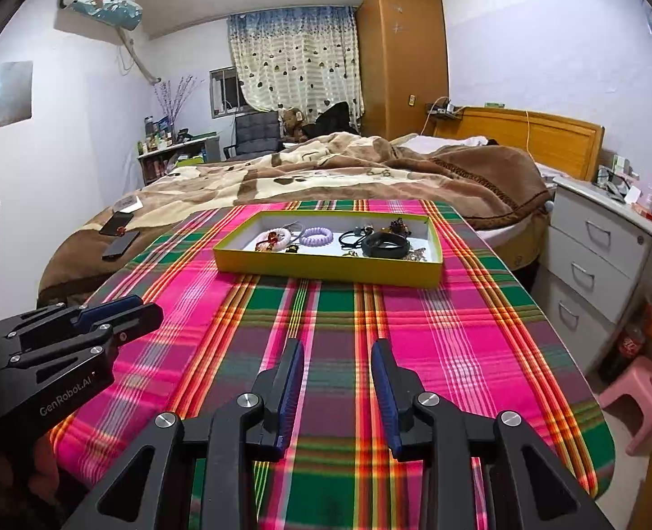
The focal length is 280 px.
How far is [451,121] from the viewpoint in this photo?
1.753 meters

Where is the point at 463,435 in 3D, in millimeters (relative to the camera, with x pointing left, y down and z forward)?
(-37, 46, 58)

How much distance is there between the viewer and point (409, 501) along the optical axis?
10.8 cm

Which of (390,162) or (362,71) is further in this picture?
(362,71)

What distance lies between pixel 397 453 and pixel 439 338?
18.0cm

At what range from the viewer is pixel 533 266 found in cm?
79.5

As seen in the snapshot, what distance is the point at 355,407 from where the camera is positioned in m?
0.174

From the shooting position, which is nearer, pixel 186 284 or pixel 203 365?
pixel 203 365

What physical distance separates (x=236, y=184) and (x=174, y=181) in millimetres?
408

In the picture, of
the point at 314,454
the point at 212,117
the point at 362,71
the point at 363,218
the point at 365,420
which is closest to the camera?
the point at 314,454

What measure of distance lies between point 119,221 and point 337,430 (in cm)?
96.5

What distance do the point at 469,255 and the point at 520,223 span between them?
1.775 feet

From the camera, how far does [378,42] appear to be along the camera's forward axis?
168.2cm

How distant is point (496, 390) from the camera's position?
0.551 ft

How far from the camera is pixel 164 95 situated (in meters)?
2.138

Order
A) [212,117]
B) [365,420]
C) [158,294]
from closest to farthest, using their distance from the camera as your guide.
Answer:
[365,420]
[158,294]
[212,117]

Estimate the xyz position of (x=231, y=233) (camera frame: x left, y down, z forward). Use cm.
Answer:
(13.6, -4.6, 38.4)

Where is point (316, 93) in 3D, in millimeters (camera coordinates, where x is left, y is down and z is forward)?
(108, -1752, 2449)

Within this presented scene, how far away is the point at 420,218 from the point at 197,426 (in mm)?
401

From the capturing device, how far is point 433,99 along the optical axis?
184.6cm

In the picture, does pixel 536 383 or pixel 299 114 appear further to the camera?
pixel 299 114

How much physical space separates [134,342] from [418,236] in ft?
1.332

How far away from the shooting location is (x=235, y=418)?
68 mm
